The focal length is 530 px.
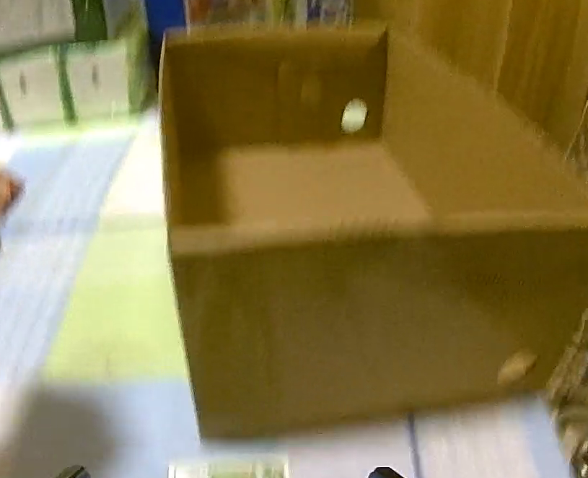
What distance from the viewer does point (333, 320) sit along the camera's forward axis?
0.768 feet

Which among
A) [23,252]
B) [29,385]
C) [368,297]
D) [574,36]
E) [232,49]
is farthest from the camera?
[574,36]

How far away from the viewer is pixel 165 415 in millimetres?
289

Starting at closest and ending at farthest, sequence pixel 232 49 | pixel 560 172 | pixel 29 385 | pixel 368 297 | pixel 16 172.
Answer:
pixel 368 297 < pixel 560 172 < pixel 29 385 < pixel 232 49 < pixel 16 172

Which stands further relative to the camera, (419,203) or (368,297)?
(419,203)

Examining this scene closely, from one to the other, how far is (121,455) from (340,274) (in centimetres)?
15.8

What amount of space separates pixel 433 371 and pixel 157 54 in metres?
0.542

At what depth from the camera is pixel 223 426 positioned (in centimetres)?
26.7

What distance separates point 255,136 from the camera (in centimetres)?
53.4

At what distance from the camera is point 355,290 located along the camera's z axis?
0.225m

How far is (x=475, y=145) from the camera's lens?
374mm

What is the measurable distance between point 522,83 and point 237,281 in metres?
0.858

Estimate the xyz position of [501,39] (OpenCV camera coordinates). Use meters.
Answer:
(0.353, -0.350, 0.833)

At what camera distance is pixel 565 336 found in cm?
27.4

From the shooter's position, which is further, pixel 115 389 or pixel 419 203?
pixel 419 203

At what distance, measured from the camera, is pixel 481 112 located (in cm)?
35.7

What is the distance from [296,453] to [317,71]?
0.361m

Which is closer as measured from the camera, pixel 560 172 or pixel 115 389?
pixel 560 172

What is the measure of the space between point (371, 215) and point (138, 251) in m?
0.194

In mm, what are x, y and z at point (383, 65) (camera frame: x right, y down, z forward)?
(90, -173, 514)

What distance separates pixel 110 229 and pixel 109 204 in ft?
0.136

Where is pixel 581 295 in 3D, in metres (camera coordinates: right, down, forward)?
(0.152, 0.023, 0.256)

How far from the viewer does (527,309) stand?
254mm
